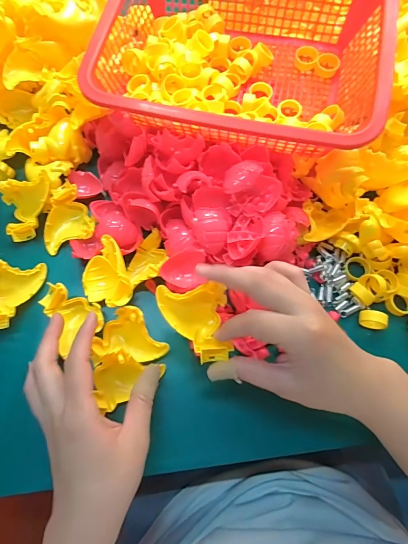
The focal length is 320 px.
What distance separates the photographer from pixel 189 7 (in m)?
0.375

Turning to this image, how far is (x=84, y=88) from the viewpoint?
29.1 cm

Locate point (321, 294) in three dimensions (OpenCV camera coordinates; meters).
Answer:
(0.126, 0.023, 0.354)

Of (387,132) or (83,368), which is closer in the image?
(83,368)

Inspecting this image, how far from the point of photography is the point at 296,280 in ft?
0.884

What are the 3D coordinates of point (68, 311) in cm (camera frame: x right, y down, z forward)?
(-13.7, 3.9, 32.2)

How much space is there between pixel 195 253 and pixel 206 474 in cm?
28.9

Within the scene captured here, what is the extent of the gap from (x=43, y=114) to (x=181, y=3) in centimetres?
21.3

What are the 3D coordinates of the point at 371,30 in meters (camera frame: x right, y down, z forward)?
(0.171, -0.247, 0.323)

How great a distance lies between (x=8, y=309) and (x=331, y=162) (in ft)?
1.192

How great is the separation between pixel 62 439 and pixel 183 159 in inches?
10.34

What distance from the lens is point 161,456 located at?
12.39 inches

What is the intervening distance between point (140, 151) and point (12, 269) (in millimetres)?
179

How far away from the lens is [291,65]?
1.224 feet

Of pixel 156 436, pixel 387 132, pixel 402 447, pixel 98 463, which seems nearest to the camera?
pixel 98 463

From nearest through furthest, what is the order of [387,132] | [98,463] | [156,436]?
1. [98,463]
2. [156,436]
3. [387,132]

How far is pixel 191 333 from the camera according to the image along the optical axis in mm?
275

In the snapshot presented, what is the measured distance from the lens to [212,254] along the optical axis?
0.318 metres

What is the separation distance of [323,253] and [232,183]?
138 mm

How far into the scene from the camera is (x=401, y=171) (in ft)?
1.115

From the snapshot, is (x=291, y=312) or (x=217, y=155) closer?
(x=291, y=312)

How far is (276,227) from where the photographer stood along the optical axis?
1.039 feet

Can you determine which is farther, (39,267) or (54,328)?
(39,267)
